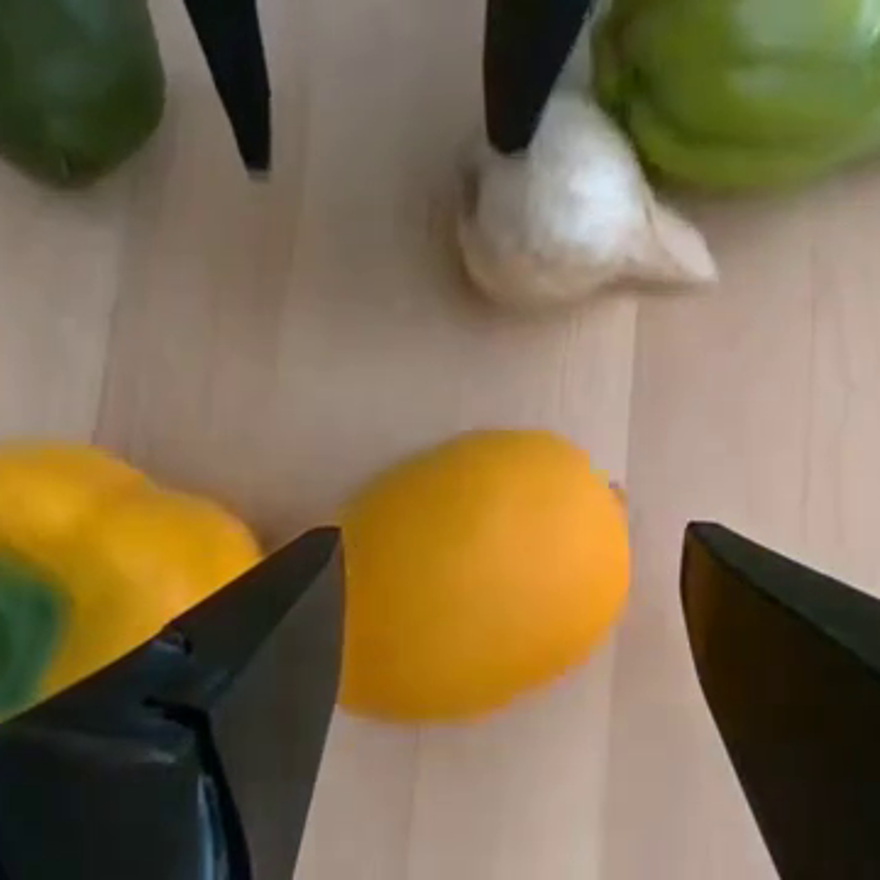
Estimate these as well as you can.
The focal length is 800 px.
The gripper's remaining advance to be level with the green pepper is 0.09 meters.
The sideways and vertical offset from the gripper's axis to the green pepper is 0.07 meters right and 0.07 meters up.
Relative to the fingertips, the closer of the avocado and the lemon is the lemon.
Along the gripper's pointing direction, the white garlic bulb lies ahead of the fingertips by 0.09 meters.
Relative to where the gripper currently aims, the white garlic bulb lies 0.02 meters right and 0.04 meters up.
